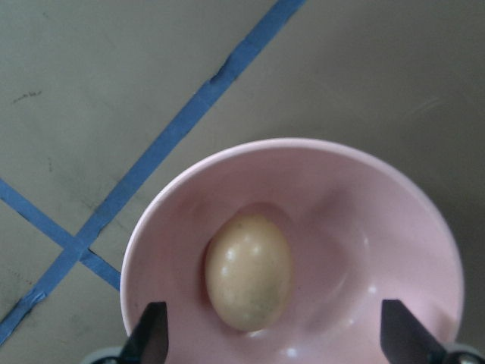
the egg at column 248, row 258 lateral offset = 1.1 centimetres left.
